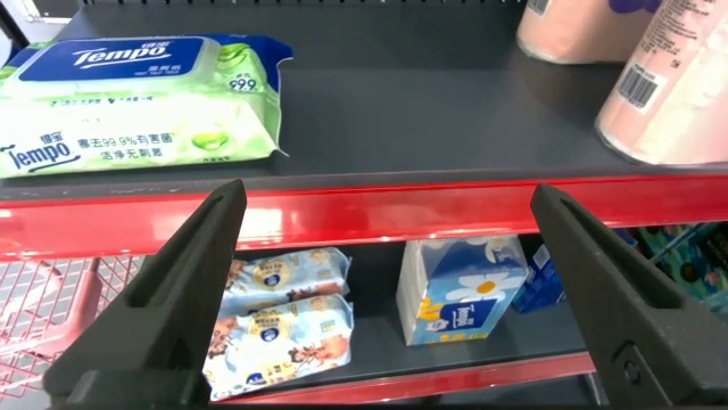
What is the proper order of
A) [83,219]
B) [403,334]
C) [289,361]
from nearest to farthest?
1. [83,219]
2. [289,361]
3. [403,334]

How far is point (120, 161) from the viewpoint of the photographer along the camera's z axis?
0.232m

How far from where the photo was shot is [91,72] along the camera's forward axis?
0.741 feet

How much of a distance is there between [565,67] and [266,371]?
20.34 inches

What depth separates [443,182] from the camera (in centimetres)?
25.9

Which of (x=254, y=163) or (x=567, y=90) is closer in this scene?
(x=254, y=163)

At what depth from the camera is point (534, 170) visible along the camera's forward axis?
268 mm

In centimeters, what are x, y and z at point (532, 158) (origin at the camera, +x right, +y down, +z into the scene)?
(12.7, -3.7, 27.8)

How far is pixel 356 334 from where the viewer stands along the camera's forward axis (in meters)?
0.621

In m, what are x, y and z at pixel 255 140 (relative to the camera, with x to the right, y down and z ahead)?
(-0.066, -0.042, 0.232)

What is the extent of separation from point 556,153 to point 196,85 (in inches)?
10.10

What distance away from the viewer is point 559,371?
62.3cm

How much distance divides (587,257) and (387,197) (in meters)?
0.169

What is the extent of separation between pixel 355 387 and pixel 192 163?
468mm

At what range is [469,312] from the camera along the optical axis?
0.539 meters

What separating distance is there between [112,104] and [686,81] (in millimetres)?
351

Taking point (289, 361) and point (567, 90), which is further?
point (289, 361)

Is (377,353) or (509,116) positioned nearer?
(509,116)

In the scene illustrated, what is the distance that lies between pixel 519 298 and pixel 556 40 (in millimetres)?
443

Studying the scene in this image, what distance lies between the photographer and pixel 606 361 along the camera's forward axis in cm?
8.6

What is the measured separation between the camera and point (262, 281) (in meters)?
0.568

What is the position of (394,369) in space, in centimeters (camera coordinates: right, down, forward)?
(5.0, 25.4, 59.1)

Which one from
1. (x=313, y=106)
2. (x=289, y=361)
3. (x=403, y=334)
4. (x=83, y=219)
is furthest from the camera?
(x=403, y=334)
